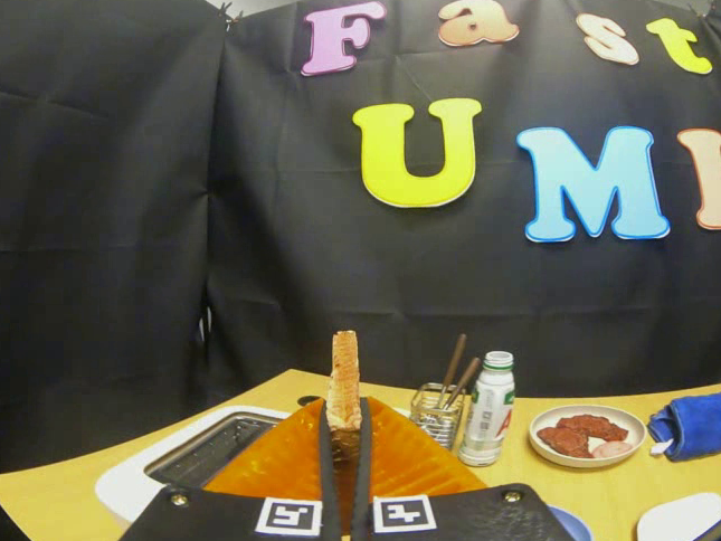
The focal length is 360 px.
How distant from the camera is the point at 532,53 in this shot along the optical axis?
2.249ft

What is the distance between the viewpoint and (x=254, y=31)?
2.970 ft

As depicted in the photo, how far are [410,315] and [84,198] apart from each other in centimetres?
80.2

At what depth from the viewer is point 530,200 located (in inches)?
28.30

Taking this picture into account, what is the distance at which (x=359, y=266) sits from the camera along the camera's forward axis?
0.84 meters

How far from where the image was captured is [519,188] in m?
0.73

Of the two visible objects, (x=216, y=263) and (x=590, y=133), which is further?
(x=216, y=263)

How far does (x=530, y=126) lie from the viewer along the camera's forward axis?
0.71m

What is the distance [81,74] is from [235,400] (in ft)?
3.02

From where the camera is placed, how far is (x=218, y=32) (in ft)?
2.83

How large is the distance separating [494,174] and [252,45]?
2.933ft

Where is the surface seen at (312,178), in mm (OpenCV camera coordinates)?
(-119, -264, 870)

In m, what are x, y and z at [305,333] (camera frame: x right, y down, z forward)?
(-0.135, 0.181, 0.878)

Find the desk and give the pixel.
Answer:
(65, 500)

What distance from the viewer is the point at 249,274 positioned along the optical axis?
0.92 meters

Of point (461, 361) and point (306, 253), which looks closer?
point (461, 361)

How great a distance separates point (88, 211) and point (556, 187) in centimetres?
103.8

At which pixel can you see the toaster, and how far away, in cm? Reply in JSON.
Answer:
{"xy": [199, 451], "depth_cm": 25.5}

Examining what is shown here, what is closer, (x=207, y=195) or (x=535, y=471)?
(x=535, y=471)
